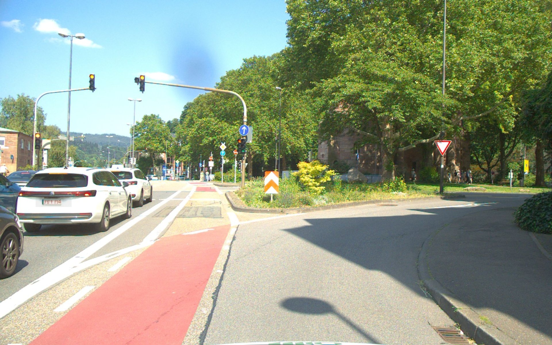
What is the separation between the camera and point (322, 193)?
2176 cm

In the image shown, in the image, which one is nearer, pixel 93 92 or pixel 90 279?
pixel 90 279

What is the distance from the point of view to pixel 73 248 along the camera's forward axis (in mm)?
8898

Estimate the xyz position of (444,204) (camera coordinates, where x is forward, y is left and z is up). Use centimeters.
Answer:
(1884, -667, -135)

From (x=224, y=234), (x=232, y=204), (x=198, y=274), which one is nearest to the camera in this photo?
(x=198, y=274)

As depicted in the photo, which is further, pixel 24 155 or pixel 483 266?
pixel 24 155

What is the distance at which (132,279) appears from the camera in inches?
254

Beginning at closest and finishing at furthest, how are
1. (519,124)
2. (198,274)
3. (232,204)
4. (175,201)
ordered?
(198,274)
(519,124)
(232,204)
(175,201)

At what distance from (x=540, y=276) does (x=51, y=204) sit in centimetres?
950

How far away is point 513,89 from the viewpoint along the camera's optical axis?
37.3 m

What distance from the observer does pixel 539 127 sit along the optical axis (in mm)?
13911

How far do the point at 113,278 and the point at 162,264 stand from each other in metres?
1.09

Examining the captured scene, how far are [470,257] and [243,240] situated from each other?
4.57 m

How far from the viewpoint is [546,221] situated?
33.8ft

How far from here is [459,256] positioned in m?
7.78

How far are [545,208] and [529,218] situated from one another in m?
0.43

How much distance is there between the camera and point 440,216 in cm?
1499

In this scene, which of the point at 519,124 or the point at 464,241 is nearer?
the point at 464,241

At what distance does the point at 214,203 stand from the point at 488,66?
28.1m

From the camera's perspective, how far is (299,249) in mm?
8884

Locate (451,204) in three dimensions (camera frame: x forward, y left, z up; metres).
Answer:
(18.60, -6.87, -1.34)

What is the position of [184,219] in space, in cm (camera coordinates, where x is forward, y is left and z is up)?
(1382, 287, -142)

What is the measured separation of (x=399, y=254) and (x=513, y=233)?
331 cm
